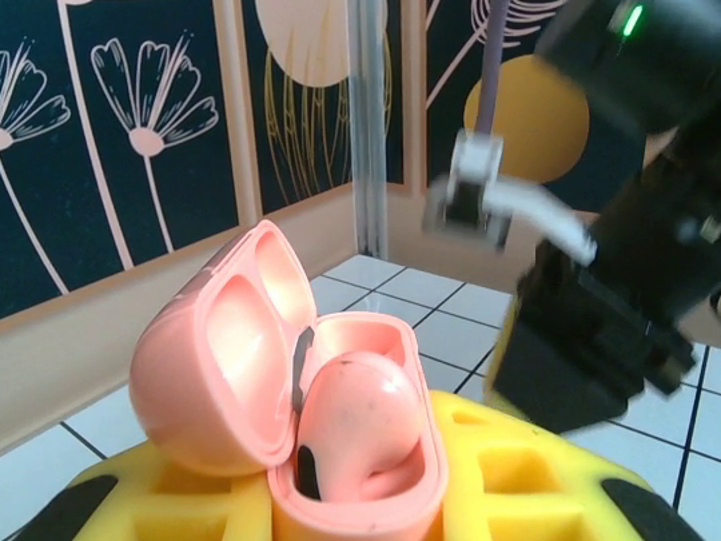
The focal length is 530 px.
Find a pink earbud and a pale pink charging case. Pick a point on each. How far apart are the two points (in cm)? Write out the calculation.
Pink earbud: pixel (361, 417), depth ≈ 6.7 cm
Pale pink charging case: pixel (212, 364), depth ≈ 6.1 cm
Offset in the image plane ≈ 1.9 cm
Depth offset = 6.7 − 6.1 = 0.6 cm
Total distance = √(offset in the image plane² + depth offset²) = √(1.9² + 0.6²) = 2.0 cm
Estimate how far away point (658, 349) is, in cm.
20.5
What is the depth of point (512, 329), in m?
0.234
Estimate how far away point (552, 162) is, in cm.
72.4
